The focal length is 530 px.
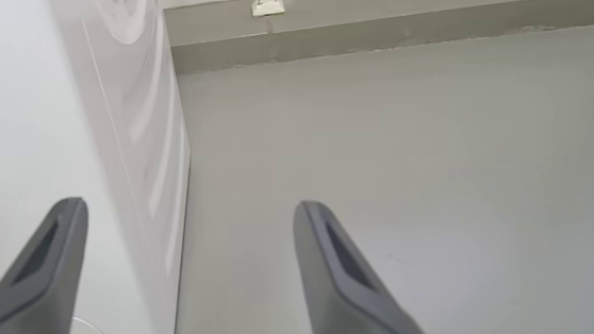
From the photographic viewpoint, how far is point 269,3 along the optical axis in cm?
110.8

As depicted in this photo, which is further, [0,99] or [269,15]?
[269,15]

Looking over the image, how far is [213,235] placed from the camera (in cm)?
71.9

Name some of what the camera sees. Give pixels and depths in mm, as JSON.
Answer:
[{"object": "washing machine", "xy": [5, 65], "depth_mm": 310}]

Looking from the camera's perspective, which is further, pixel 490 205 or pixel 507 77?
pixel 507 77

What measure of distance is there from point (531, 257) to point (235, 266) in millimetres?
335

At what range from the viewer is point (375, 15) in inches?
44.76

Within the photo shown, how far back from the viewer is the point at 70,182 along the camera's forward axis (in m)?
0.373

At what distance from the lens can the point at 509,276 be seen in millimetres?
654

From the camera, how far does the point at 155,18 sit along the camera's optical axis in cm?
64.1

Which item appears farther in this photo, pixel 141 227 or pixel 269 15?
pixel 269 15

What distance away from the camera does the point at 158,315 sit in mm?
509

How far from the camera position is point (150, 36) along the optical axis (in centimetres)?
58.4

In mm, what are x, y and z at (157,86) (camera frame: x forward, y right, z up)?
(598, -162, 94)

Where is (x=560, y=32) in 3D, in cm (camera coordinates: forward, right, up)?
(114.1, 50.2, 26.5)

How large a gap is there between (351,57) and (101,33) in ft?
2.578

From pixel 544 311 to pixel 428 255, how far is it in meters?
0.124

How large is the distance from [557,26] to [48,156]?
110.2 cm
